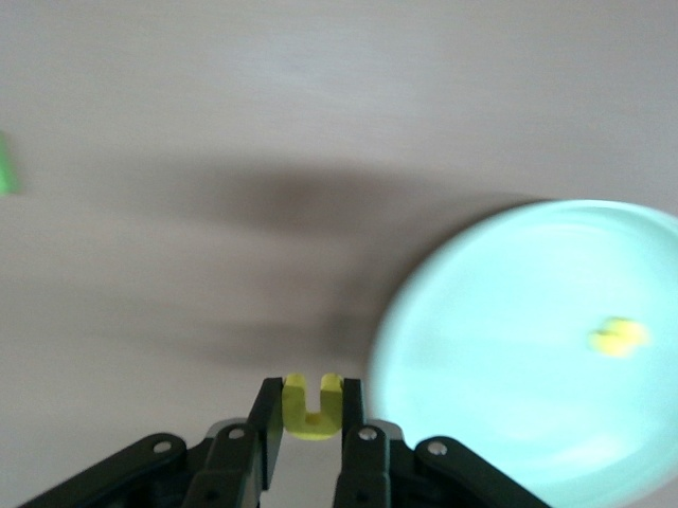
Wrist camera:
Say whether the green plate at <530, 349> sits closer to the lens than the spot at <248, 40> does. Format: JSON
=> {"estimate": false}
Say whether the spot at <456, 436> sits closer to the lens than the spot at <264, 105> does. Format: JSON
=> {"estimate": false}
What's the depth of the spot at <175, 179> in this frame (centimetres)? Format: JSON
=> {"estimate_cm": 21.0}
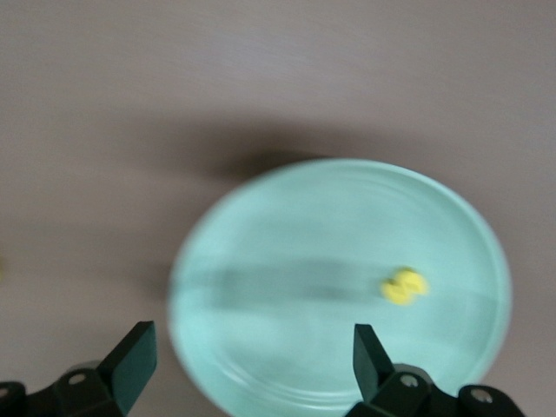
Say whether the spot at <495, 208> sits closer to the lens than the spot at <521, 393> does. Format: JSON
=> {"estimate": true}
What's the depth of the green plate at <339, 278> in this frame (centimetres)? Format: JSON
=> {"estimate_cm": 21.2}
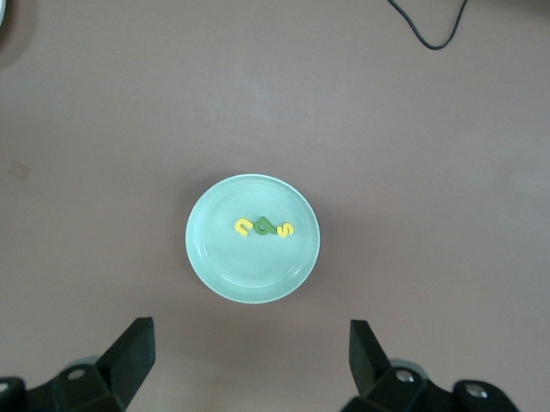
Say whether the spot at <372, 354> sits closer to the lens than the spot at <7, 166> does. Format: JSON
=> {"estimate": true}
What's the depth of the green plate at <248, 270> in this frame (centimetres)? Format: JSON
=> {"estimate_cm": 51.8}
